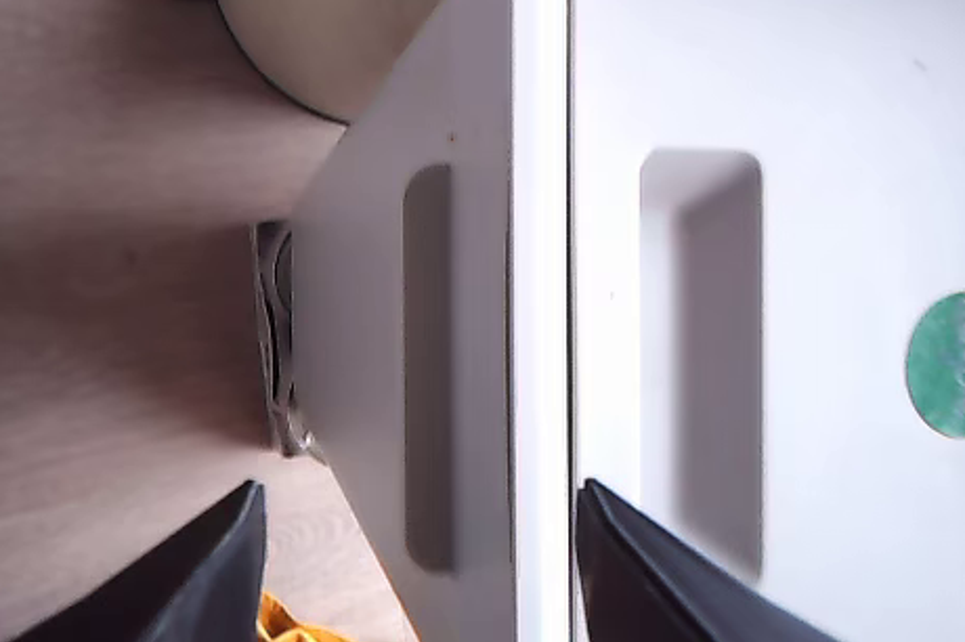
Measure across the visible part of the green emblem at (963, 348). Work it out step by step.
Physical span ≈ 3.6 cm
Edges: (963, 292), (963, 437)
Span in the image = 437 - 292 = 145 px
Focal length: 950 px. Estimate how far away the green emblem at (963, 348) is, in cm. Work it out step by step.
Distance from the camera = focal length * physical span / span in the image = 950 * 3.6 / 145 = 23.6 cm
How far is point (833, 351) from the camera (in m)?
0.227
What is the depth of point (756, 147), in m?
0.220
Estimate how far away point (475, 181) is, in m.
0.199
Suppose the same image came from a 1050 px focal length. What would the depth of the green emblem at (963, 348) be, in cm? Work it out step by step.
Distance from the camera = focal length * physical span / span in the image = 1050 * 3.6 / 145 = 26.1 cm
